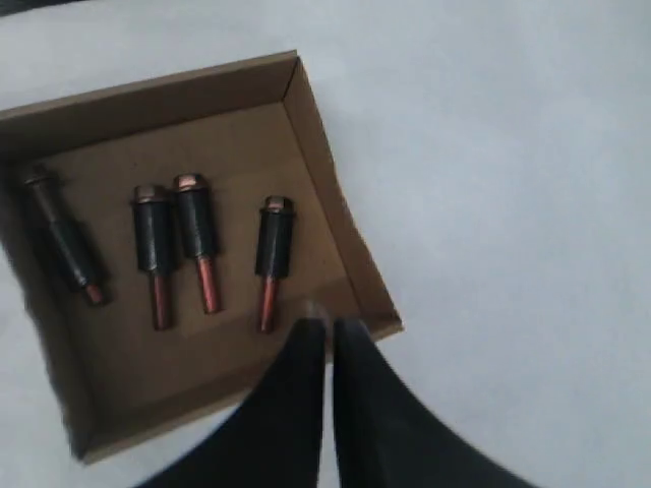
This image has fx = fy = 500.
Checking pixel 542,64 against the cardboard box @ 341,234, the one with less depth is the cardboard box @ 341,234.
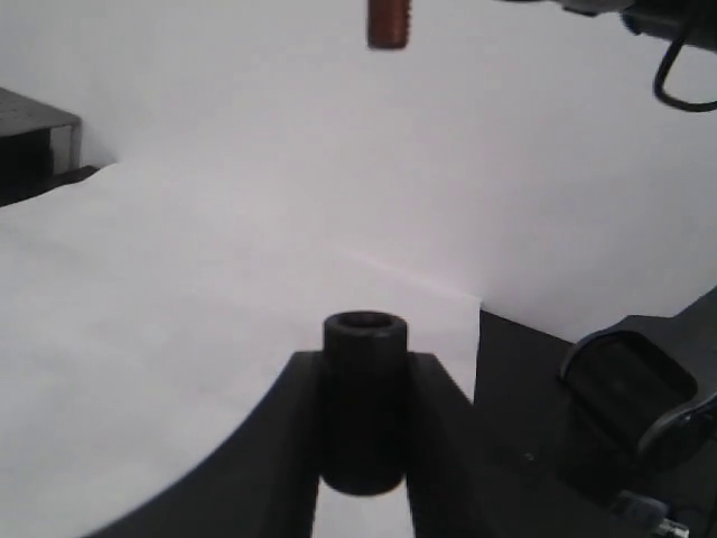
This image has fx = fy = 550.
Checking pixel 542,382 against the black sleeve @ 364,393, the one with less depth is the black sleeve @ 364,393.
